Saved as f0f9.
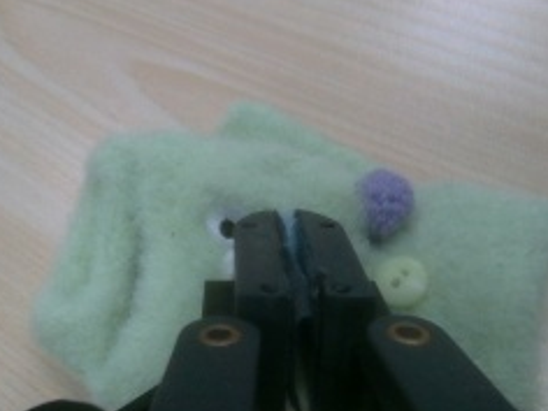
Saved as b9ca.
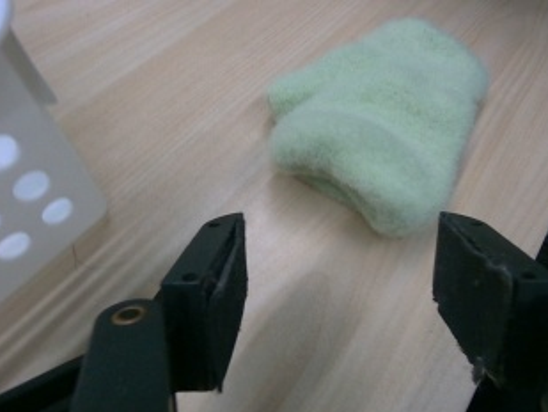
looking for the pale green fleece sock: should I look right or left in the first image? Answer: Left.
